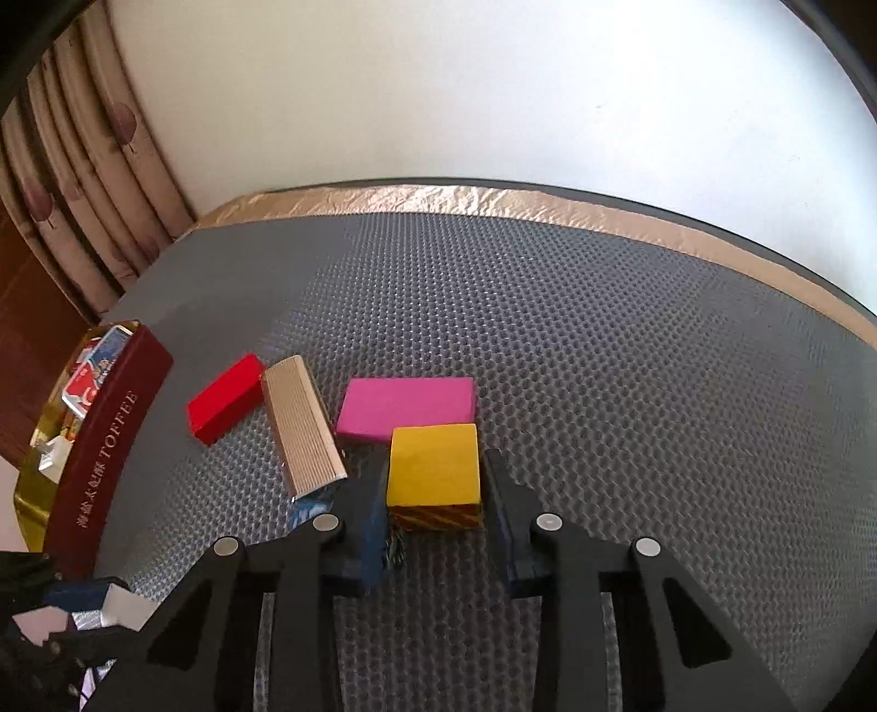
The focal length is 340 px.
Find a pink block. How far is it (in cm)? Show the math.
Position in the image: (406, 406)
Edges: (341, 410), (476, 410)
Apparent size = 476 − 341 = 135 px
Physical size ≈ 5.8 cm
Depth = focal length × physical size ÷ apparent size = 340 × 5.8 ÷ 135 = 14.6 cm
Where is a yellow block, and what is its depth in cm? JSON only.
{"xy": [433, 466], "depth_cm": 10.3}
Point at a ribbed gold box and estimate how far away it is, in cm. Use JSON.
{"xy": [302, 428], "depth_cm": 14.0}
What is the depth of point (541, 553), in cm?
6.8
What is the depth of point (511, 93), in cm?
27.1
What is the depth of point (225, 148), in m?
0.420
